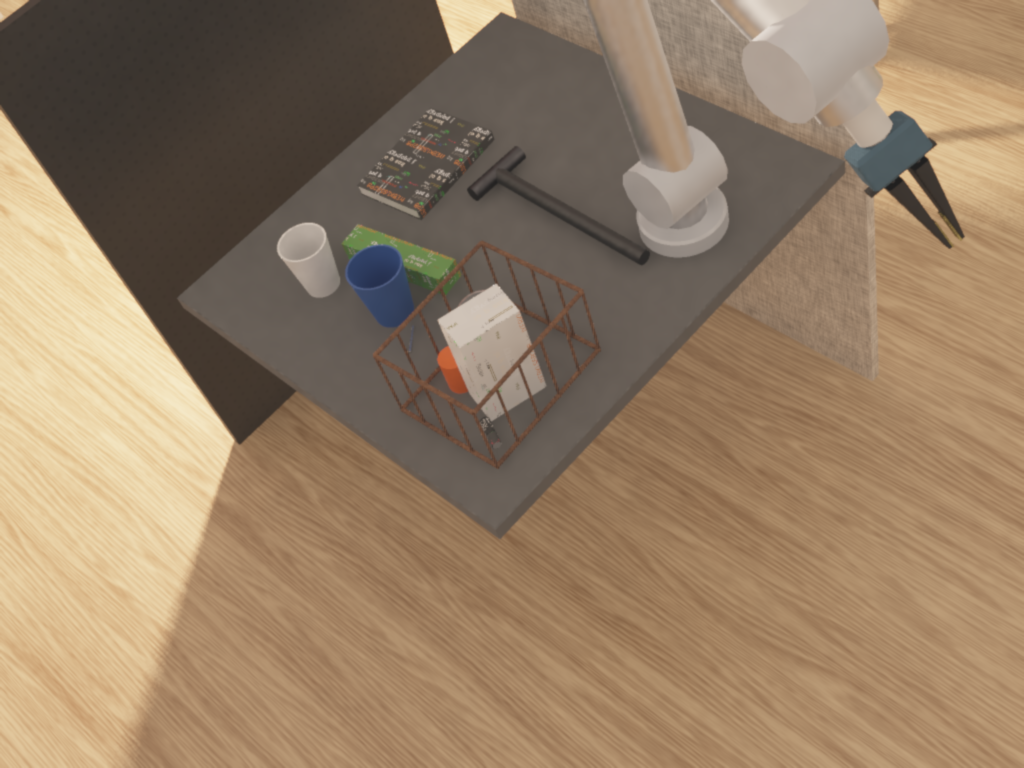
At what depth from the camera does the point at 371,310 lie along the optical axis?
2049mm

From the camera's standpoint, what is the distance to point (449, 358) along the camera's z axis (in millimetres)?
1939

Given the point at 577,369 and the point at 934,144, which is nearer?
the point at 934,144

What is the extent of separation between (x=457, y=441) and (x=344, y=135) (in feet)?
3.06

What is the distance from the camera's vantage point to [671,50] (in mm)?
2249

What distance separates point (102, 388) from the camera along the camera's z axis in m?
3.00

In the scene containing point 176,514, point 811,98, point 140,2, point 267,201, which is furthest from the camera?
point 176,514

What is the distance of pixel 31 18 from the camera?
80.42 inches

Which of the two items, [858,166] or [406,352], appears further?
[406,352]

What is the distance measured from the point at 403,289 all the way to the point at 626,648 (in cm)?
76.8

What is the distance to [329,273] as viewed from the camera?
6.948 feet

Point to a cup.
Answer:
(310, 258)

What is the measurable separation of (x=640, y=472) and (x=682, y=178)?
30.34 inches

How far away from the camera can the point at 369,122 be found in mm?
2655

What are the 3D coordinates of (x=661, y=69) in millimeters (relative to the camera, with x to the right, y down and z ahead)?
(201, -422, 1829)

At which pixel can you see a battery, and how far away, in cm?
[490,432], 190.3 cm

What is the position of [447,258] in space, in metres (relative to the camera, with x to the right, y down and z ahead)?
(-0.099, -0.192, 2.083)

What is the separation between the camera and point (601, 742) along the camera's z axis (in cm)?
226.2

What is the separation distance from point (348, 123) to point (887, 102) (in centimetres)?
118.7
